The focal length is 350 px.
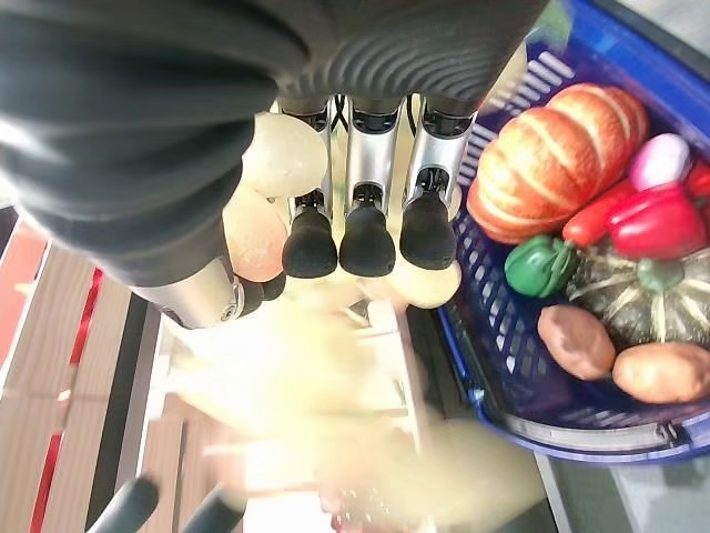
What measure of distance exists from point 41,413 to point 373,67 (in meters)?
0.575

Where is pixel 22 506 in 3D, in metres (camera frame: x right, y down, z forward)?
(-0.360, 0.257, 0.408)

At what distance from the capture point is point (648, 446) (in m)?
0.267

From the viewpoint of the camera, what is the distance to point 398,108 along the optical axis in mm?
112

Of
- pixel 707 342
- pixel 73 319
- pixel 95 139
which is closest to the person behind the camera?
pixel 95 139

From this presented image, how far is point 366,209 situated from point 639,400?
1.431 feet

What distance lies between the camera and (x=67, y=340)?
0.499 meters

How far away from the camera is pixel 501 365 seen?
16.69 inches

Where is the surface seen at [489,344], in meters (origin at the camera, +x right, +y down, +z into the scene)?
(0.192, 0.074, 0.436)

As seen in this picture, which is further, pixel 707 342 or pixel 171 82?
pixel 707 342

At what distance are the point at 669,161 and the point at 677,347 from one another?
20.4 cm

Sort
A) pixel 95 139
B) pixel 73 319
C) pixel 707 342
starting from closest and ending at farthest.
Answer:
pixel 95 139, pixel 707 342, pixel 73 319

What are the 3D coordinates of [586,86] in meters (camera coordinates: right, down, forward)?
(0.304, -0.240, 0.424)

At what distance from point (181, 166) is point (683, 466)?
76.5 cm

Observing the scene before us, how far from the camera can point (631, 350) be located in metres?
0.393

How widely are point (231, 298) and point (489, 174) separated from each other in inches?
18.44

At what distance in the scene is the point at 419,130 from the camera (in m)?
0.114

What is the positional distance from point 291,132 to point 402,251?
5.1 centimetres

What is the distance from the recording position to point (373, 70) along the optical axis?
71 millimetres

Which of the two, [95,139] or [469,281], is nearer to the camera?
[95,139]

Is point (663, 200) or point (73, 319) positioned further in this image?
point (73, 319)

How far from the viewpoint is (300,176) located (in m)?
0.111

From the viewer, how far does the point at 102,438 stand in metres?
0.497
